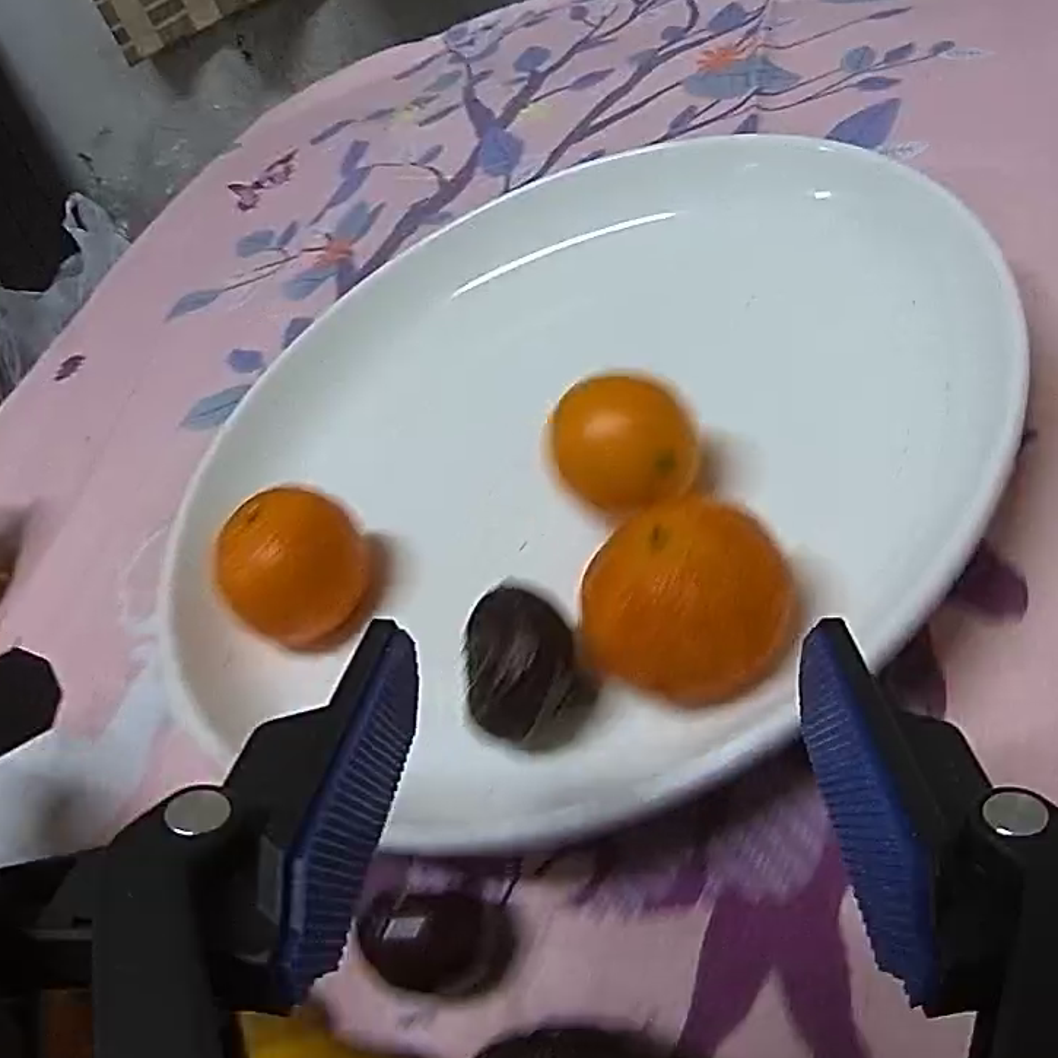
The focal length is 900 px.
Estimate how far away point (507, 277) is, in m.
0.335
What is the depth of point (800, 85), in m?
0.395
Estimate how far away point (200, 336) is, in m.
0.454
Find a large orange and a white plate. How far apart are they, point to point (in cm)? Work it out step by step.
Large orange: pixel (690, 588), depth ≈ 16.9 cm
White plate: pixel (828, 311), depth ≈ 26.0 cm
Gap in the image plane ≈ 8.0 cm
Depth gap = 26.0 - 16.9 = 9.1 cm
Distance = sqrt(gap in the image plane^2 + depth gap^2) = sqrt(8.0^2 + 9.1^2) = 12.1 cm
